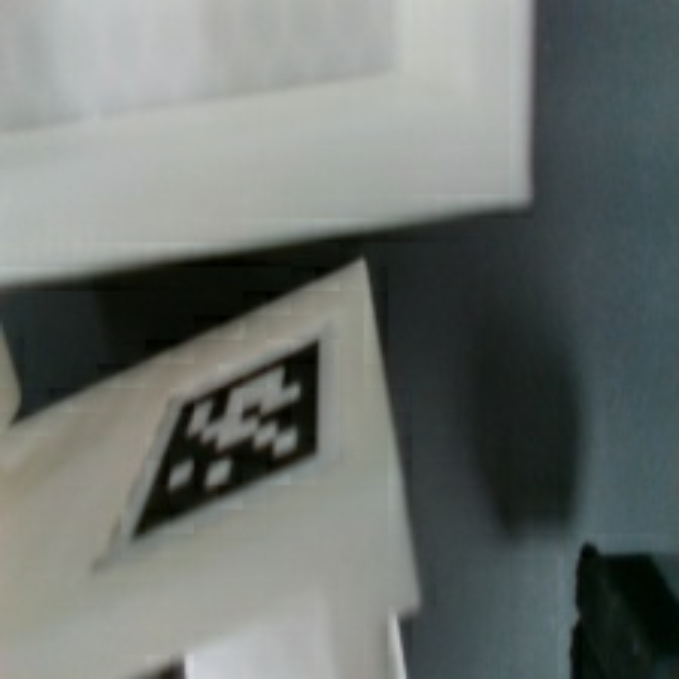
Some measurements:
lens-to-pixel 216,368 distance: 7 centimetres
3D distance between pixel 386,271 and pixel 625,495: 5 centimetres
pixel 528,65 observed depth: 8 centimetres
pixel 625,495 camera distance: 9 centimetres
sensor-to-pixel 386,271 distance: 8 centimetres
